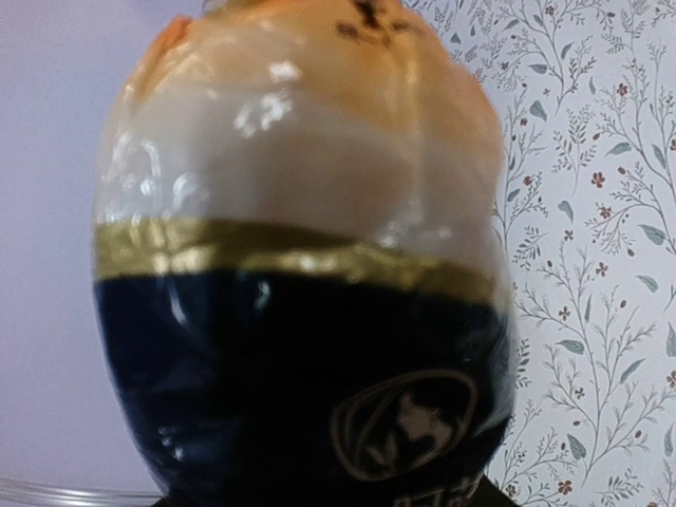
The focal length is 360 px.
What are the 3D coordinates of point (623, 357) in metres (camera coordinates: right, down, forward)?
(0.276, 0.104, 0.257)

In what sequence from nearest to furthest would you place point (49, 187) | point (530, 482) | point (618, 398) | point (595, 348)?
point (618, 398) < point (595, 348) < point (530, 482) < point (49, 187)

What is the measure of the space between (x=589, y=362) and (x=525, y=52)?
38.8 centimetres

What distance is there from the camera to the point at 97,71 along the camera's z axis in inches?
18.11

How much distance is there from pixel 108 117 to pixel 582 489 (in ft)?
2.654

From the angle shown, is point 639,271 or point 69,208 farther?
point 69,208

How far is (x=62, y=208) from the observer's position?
0.452m

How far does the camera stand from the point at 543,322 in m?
0.347

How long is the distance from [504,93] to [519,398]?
38.7cm

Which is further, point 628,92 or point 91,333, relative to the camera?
point 91,333

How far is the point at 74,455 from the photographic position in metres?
0.448

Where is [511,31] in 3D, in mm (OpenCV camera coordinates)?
(249, -307, 402)

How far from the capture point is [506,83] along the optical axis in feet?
1.358

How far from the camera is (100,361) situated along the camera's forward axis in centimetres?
48.4

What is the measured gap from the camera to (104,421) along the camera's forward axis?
480 mm

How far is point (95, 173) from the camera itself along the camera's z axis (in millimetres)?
476

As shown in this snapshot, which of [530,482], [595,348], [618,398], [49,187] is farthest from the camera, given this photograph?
[49,187]

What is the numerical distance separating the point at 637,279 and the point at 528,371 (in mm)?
160

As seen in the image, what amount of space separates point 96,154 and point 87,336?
0.291 metres

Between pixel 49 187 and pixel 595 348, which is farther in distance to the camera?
pixel 49 187

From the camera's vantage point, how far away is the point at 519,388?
0.354 metres

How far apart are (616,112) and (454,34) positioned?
0.327 meters

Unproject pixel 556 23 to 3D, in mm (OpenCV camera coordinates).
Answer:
(281, -286, 336)
